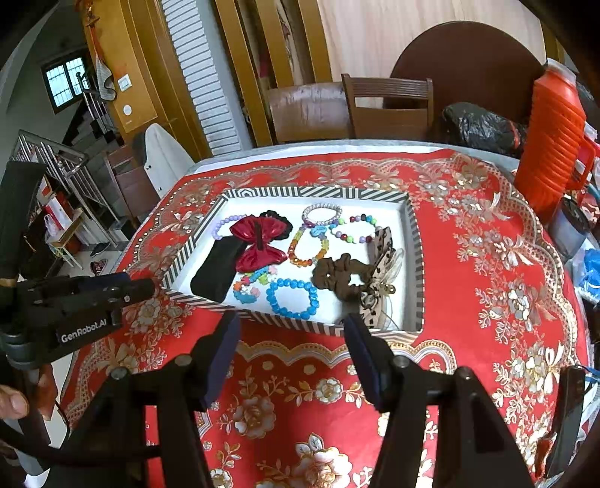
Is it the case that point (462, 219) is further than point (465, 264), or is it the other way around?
point (462, 219)

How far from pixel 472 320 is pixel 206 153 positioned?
1354 millimetres

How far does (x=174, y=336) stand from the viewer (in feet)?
0.890

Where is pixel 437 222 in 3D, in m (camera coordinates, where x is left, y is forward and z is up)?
(-0.242, 0.318, 0.057)

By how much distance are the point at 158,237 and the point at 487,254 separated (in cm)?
61.1

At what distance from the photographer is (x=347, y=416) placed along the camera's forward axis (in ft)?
0.585

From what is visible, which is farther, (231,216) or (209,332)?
(231,216)

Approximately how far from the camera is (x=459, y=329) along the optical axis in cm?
20.4

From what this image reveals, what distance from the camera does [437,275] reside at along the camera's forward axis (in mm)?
258

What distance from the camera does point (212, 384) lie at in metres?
0.073

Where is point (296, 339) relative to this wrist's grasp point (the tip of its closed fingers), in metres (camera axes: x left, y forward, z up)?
(-0.006, 0.116, -0.055)

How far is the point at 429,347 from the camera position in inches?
7.99

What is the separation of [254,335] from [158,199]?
3.326ft

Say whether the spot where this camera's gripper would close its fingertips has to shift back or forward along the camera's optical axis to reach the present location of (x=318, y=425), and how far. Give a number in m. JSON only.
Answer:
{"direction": "forward", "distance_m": 0.048}

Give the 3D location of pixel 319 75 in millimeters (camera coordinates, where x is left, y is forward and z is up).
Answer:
(-129, 772, 795)

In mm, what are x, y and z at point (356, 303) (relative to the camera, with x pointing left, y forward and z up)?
(-78, 257, -55)

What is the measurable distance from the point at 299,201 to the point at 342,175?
13.0 cm

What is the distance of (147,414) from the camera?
0.197 meters

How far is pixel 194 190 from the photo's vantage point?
0.539 m

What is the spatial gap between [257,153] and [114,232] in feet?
6.942

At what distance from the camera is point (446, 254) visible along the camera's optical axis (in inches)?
10.81

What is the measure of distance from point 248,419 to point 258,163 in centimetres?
55.4

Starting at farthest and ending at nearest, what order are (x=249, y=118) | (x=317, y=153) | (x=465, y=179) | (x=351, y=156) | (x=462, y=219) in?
(x=249, y=118)
(x=317, y=153)
(x=351, y=156)
(x=465, y=179)
(x=462, y=219)

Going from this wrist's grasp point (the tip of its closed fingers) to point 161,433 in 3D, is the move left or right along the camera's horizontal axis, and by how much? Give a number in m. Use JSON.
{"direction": "left", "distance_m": 0.037}

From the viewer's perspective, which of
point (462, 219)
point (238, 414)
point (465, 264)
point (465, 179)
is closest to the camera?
point (238, 414)

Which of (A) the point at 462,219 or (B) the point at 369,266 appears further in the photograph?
(A) the point at 462,219

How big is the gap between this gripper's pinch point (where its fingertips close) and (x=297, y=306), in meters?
0.143
